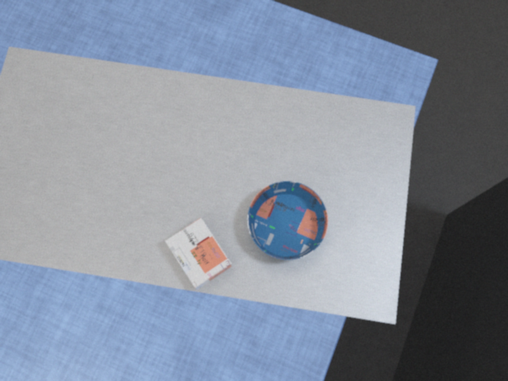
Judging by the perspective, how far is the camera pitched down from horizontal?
Roughly 75°
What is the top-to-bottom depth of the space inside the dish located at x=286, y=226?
Roughly 3.8 centimetres
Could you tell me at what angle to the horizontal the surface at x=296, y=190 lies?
Roughly 74°
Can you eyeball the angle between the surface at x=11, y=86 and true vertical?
Roughly 90°
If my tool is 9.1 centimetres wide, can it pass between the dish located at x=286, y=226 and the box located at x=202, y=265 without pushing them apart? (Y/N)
N
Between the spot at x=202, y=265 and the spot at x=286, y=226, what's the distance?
Roughly 13.8 centimetres
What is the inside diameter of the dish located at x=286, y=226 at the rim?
Roughly 11.3 centimetres
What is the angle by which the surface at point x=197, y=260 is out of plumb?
Roughly 90°
